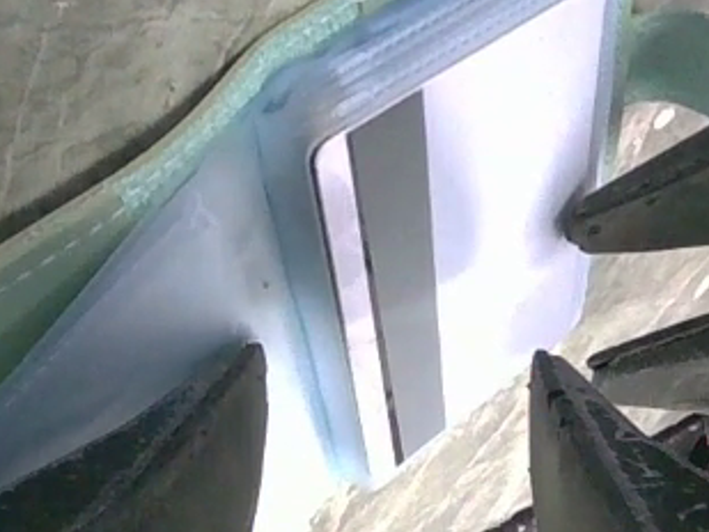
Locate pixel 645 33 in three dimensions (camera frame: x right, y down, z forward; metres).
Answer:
(0.059, -0.047, 0.194)

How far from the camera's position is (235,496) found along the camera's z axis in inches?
5.13

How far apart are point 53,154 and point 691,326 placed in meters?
0.095

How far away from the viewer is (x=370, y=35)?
133 mm

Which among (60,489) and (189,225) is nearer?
(60,489)

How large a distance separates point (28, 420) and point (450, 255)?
0.067 metres

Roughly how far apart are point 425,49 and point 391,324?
0.046 m

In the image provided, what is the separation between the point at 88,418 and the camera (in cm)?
13.6

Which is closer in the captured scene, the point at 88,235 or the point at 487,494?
the point at 88,235

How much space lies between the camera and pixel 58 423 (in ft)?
0.436

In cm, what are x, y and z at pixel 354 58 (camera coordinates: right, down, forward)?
(0.0, -2.7, 13.1)

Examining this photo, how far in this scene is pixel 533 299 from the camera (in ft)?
0.603

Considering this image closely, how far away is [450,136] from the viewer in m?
0.142

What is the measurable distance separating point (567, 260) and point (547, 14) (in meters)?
0.057

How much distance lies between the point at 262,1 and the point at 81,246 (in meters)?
0.038

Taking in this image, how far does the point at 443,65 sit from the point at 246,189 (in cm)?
3.1

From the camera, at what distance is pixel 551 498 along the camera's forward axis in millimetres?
116

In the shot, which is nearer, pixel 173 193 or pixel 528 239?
pixel 173 193

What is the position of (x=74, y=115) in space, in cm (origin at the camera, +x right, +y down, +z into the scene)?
(-3.2, -1.7, 11.5)

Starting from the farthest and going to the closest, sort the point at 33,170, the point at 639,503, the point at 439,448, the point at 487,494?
the point at 487,494 > the point at 439,448 > the point at 33,170 > the point at 639,503

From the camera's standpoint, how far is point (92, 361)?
13.1cm

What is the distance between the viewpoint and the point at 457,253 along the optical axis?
159 millimetres

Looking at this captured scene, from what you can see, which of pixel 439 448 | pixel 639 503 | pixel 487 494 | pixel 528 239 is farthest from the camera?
pixel 487 494
